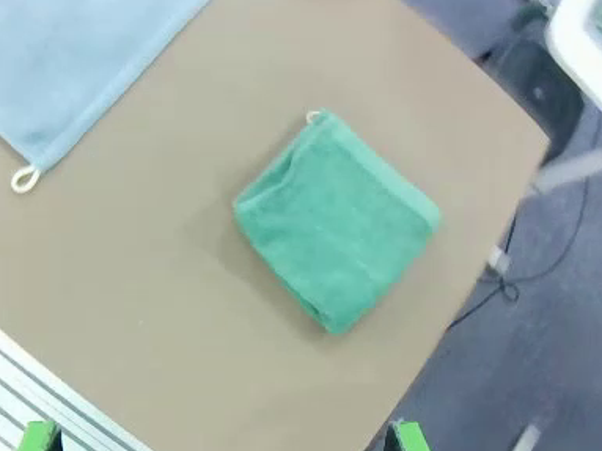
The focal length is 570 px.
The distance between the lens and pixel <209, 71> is 602 mm.
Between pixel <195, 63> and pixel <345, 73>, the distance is 172 mm.
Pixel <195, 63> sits 600 mm from the camera.
